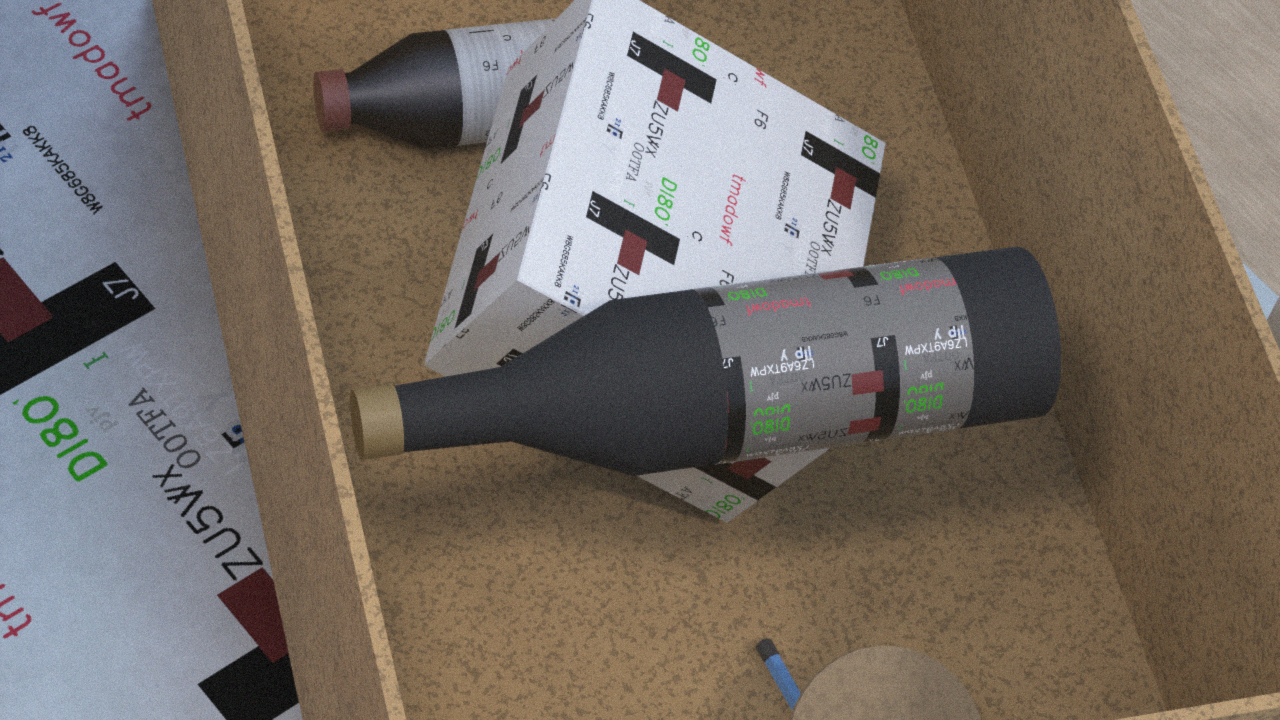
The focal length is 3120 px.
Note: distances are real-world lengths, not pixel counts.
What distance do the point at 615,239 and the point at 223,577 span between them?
0.238 m

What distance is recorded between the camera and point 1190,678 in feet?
4.652

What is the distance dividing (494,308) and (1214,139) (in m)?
1.630

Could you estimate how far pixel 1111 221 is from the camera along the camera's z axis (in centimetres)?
143.9

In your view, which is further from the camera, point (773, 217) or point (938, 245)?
point (938, 245)

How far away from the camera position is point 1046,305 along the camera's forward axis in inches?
52.82

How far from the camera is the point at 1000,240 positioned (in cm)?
157.8

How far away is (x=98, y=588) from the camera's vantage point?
141.2 cm

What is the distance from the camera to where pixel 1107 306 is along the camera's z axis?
4.778 ft

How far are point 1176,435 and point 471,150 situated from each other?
1.305 feet

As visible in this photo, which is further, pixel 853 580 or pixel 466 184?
pixel 466 184

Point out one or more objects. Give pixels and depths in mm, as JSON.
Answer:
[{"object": "bottle", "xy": [753, 369], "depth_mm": 1309}]

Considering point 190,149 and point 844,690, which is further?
point 190,149

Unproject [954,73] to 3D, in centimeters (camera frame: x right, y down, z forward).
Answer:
(16.2, -14.8, 161.1)

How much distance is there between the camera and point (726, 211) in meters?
1.437

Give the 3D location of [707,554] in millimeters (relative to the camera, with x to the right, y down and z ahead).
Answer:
(32, 91, 1463)

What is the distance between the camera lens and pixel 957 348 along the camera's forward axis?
1.330 metres

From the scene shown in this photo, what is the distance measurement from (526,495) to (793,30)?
1.086 feet
